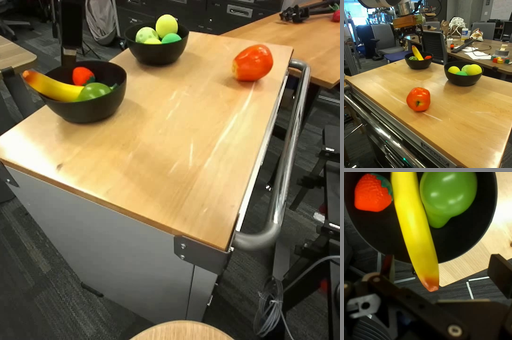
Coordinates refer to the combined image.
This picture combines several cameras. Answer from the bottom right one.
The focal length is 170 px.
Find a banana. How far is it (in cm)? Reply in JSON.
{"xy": [413, 223], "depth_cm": 21.6}
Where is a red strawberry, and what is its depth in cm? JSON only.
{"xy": [369, 195], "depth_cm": 19.2}
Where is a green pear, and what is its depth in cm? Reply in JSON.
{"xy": [448, 192], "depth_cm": 17.9}
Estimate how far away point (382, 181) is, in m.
0.20
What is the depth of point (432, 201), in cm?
18.8
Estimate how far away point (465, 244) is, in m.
0.22
